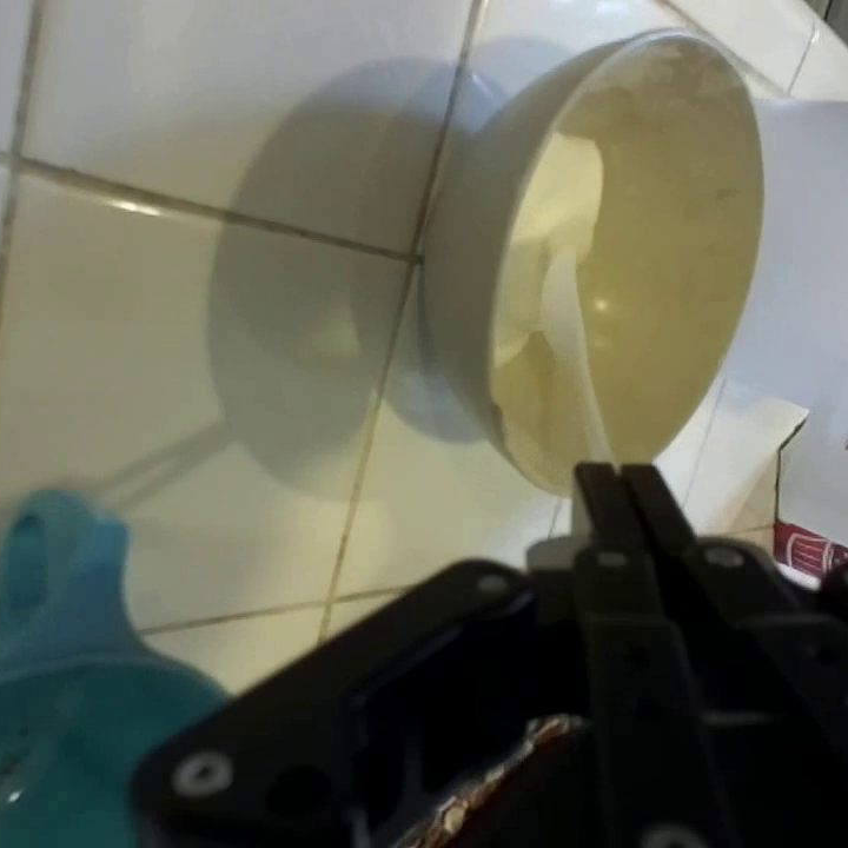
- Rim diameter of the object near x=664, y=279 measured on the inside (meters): 0.112
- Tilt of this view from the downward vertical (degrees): 48
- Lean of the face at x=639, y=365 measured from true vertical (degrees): 27
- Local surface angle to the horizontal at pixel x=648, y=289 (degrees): 64
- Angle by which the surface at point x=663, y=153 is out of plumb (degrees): 24
